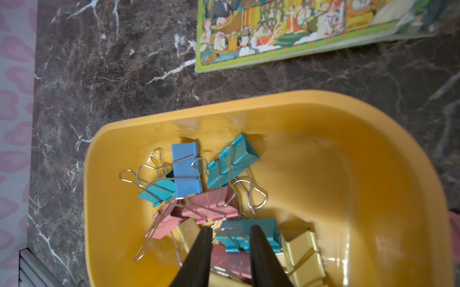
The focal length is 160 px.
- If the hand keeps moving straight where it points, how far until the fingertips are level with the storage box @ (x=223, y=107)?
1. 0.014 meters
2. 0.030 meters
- 2
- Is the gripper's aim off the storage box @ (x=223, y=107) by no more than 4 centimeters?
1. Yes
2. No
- 2
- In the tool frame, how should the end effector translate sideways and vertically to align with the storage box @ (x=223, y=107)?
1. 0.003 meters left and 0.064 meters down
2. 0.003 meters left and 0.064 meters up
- 2
